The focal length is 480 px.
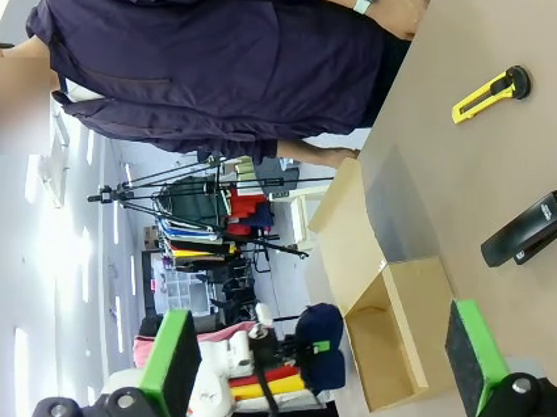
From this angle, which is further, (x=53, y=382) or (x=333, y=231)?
(x=53, y=382)

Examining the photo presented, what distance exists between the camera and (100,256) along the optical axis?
5.844m

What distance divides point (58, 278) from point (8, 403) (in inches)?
80.20

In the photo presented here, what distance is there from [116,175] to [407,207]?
5.268m

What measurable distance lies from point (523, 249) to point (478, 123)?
17.9 centimetres

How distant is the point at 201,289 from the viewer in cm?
662.3

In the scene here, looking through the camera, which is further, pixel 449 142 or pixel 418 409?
pixel 418 409

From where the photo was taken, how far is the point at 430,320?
0.608 metres

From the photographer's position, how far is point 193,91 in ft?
2.643

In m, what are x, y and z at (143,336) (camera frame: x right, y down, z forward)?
(-0.703, 0.667, 2.362)

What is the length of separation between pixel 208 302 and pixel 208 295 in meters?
0.093

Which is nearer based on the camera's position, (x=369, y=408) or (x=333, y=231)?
(x=369, y=408)

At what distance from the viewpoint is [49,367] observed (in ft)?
12.994

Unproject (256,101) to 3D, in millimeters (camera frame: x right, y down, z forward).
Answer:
(-40, -189, 833)

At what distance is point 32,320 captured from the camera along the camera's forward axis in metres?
3.730

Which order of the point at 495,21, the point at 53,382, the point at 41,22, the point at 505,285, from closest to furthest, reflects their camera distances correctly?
the point at 495,21
the point at 505,285
the point at 41,22
the point at 53,382

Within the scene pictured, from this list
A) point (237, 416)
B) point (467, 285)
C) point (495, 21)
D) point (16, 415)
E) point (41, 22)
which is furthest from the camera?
point (16, 415)

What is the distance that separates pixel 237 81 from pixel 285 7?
0.154 metres

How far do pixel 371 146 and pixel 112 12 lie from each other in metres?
0.515

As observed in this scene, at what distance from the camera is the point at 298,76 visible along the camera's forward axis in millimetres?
809

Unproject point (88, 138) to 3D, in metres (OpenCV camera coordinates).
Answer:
(-2.301, -0.818, 5.416)

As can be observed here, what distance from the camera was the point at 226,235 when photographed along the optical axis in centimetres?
496.7

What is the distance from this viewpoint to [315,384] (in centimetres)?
105.4
